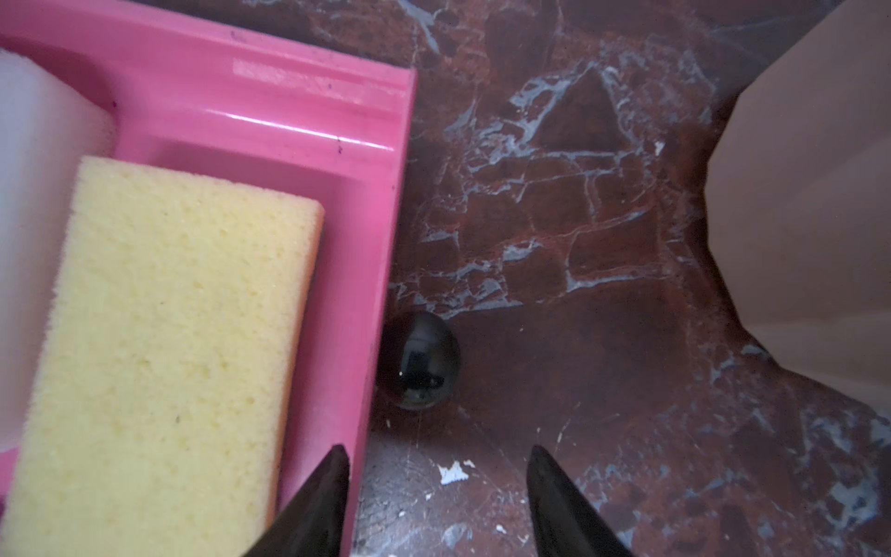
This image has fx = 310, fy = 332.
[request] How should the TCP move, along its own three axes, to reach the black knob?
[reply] 0.7 centimetres left, 1.3 centimetres up, 2.8 centimetres forward
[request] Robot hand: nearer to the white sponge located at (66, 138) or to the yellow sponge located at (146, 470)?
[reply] the yellow sponge
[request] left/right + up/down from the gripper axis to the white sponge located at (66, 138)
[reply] 11.7 centimetres left, 8.2 centimetres up
